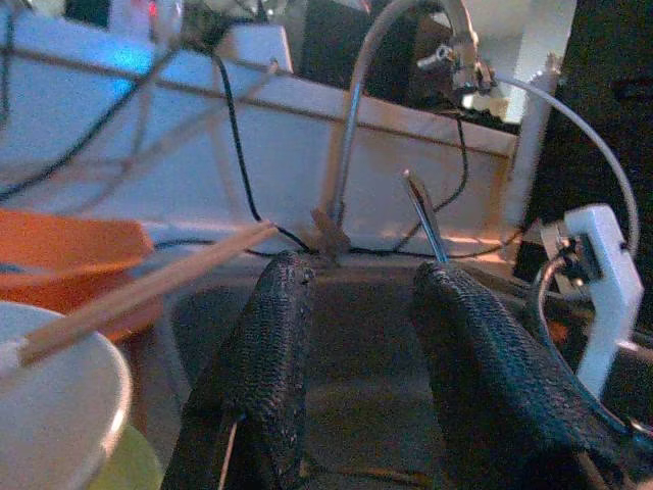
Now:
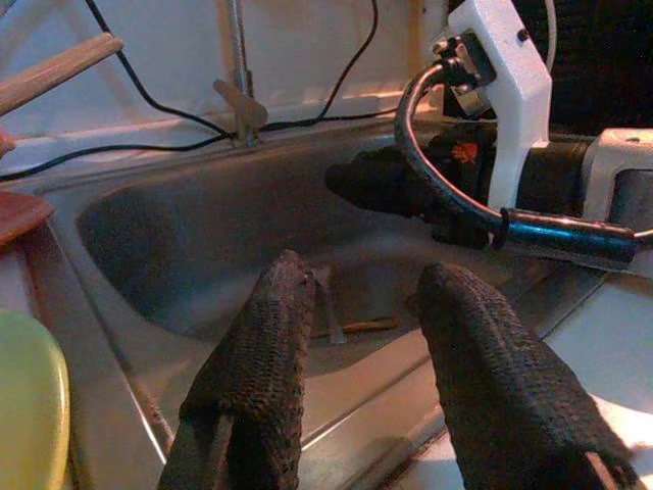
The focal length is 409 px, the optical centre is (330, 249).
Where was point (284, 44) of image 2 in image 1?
[377, 183]
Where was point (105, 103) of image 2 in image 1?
[217, 205]
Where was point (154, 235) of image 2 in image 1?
[224, 332]
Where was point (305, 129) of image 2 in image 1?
[379, 259]
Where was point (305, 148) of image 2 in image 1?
[376, 280]
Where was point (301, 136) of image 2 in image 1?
[375, 267]
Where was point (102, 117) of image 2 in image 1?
[210, 216]
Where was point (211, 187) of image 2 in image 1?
hidden
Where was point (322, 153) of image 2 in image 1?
[391, 288]
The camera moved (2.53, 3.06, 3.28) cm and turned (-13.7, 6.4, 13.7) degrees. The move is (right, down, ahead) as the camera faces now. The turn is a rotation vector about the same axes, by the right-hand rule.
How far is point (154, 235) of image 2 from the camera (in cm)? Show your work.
In image 1: (224, 332)
Lens distortion: small
Corrected for the turn = (224, 332) rotated by (13.7, -6.4, -13.7) degrees = (189, 263)
Disparity in x = 189 - 154 = 35 px
Pixels from centre = 189 - 330 = -141 px
Depth = (focal length * move right - pixels from centre * move ahead) / disparity = (409 * 2.53 - (-141) * 3.28) / 35 = (1034.77 - (-462.48)) / 35 = 1497.25 / 35 = 42.8 cm
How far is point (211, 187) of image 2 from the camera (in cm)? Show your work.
In image 1: hidden, so can't triangulate
Estimated depth ~ 45.5 cm
